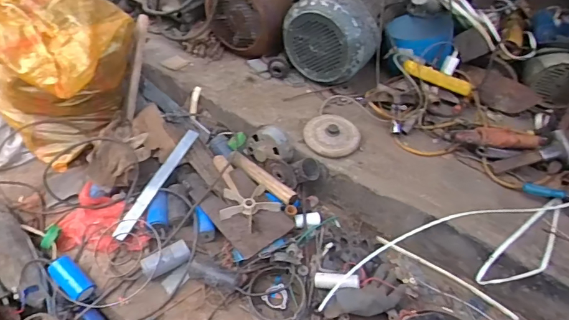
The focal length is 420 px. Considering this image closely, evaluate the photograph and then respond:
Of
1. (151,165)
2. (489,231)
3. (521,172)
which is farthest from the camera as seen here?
(151,165)

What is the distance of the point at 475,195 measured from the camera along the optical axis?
0.95 metres

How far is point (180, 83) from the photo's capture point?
1248 millimetres

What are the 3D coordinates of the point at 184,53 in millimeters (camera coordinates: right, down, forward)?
(-324, -346, 1354)

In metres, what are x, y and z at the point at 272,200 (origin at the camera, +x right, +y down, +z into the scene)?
(-0.030, 0.101, 1.048)

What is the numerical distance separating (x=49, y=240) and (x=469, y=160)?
1030 mm

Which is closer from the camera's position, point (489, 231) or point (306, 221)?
point (489, 231)

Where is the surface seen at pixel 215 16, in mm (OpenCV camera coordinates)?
(-218, -455, 1325)

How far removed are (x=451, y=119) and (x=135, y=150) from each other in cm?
84.5

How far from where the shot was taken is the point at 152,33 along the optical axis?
136.2 centimetres

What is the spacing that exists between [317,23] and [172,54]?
500 mm

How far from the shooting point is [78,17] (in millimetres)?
942

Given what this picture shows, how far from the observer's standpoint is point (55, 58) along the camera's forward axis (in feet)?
2.97

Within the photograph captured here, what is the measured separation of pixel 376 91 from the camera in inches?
47.10

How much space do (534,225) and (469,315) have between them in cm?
23.9

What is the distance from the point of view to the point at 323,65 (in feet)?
3.99

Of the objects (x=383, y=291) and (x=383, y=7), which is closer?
(x=383, y=291)

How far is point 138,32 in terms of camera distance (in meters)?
1.11

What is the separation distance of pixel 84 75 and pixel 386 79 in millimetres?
855

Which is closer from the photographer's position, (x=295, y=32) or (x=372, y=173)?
(x=372, y=173)

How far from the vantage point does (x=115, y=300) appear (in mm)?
924

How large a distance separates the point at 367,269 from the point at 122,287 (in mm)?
558

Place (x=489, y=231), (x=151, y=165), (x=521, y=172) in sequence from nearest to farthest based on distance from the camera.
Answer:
(x=489, y=231) → (x=521, y=172) → (x=151, y=165)
